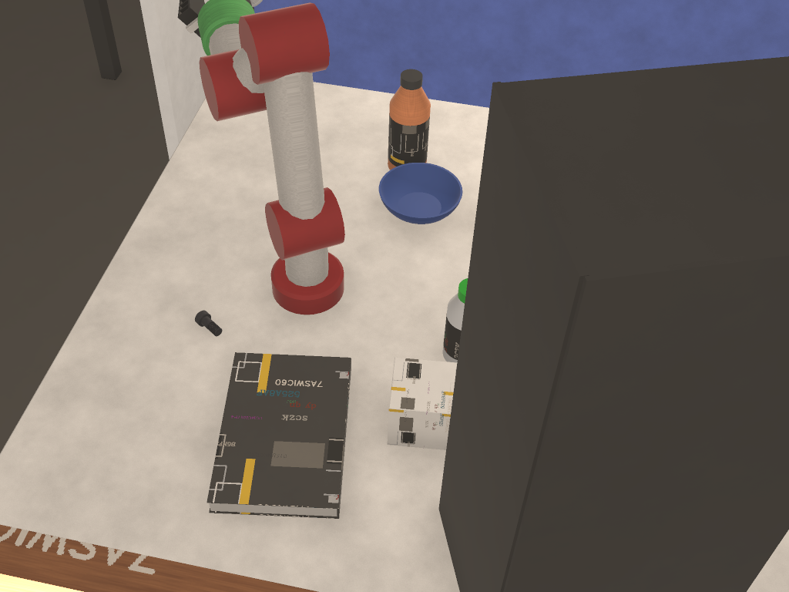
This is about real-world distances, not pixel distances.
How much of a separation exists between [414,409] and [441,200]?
0.414 metres

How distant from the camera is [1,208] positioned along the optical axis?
253.3 centimetres

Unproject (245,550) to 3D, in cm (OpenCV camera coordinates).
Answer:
(-15.2, 26.0, 97.0)

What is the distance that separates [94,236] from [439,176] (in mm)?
1414

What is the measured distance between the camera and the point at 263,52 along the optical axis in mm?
949

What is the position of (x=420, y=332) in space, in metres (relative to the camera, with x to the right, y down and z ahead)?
(0.032, 0.045, 1.174)

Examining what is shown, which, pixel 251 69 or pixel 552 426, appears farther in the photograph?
pixel 251 69

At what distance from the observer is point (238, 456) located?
1.020 meters

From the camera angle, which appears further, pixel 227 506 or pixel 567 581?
pixel 227 506

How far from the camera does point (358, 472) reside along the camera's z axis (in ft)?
3.398

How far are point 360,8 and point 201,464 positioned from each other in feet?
3.035

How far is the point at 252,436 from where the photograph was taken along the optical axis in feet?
3.405

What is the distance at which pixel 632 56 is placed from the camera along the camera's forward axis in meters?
1.605

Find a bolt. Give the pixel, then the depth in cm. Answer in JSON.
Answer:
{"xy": [207, 322], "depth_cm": 115.5}

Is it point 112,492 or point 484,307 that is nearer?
point 484,307

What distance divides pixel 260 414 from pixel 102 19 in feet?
6.837

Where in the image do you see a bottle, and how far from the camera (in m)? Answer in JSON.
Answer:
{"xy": [408, 122], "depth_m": 1.300}

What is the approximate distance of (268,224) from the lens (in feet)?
3.748

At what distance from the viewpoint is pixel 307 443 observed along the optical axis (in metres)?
1.034
